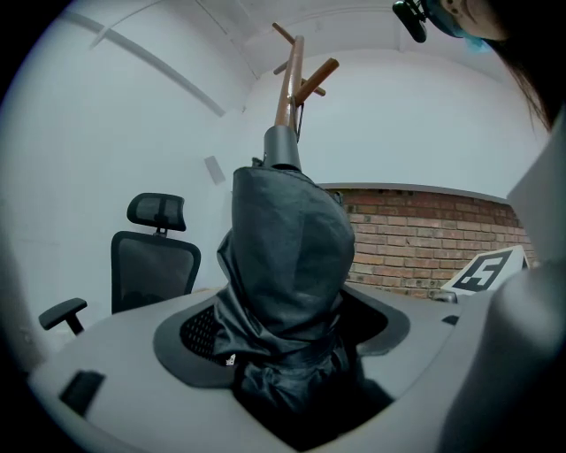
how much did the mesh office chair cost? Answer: i can't tell its price from a photo.
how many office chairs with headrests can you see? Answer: just one
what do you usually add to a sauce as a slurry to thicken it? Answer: cornstarch mixed with water
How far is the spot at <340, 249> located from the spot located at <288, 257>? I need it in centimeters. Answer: ~3.2 cm
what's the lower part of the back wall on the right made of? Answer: reddish brick
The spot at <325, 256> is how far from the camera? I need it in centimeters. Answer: ~7.5 cm
